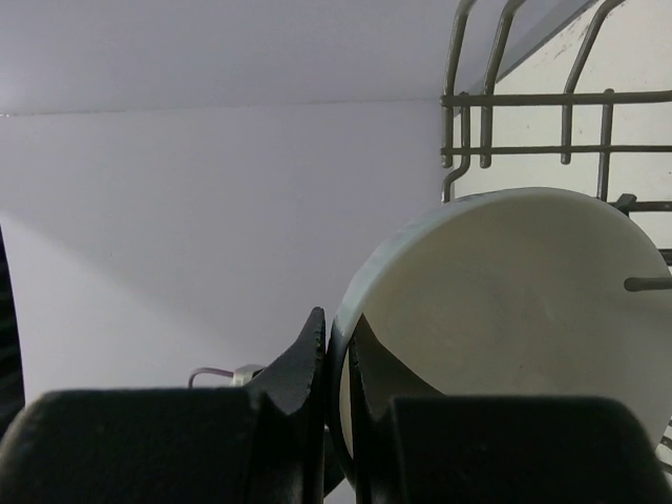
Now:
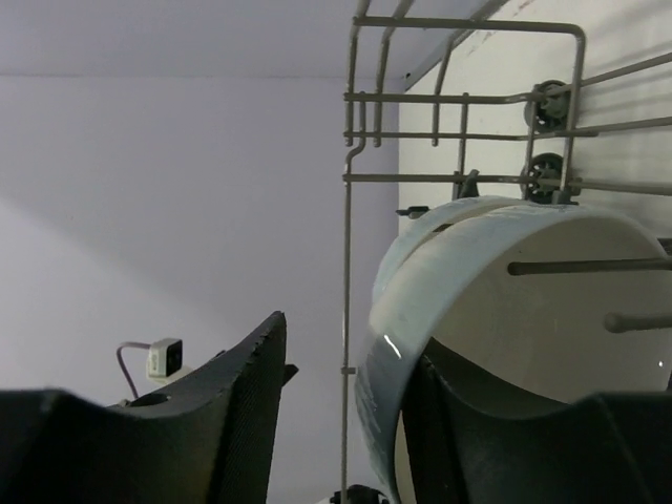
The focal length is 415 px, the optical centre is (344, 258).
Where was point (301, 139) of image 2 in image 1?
[346, 169]
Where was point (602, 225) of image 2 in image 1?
moved
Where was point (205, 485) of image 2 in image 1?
on the gripper
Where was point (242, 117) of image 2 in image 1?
[283, 148]
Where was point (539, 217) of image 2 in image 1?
moved
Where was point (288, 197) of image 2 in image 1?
[332, 232]
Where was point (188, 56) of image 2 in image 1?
[228, 86]
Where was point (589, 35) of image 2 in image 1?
out of view
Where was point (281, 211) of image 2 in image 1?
[325, 247]
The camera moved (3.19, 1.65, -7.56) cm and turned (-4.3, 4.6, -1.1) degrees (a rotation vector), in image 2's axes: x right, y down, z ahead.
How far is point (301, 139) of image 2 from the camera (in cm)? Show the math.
Match in image 1: (346, 169)
Lens distortion: small
With the camera's turn undone = (346, 169) rotated by (4.3, -4.6, 1.1) degrees = (314, 135)
Parallax in x = 314 - 301 = 13 px
Pixels from centre = 314 - 344 = -30 px
Depth = (focal length × move right - pixels from centre × move ahead) / parallax = (415 × 3.19 - (-30) × (-7.56)) / 13 = (1323.85 - 226.8) / 13 = 1097.05 / 13 = 84.4 cm
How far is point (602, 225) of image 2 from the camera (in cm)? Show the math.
Match in image 1: it moved, so can't triangulate
Depth by eye ≈ 12.7 cm
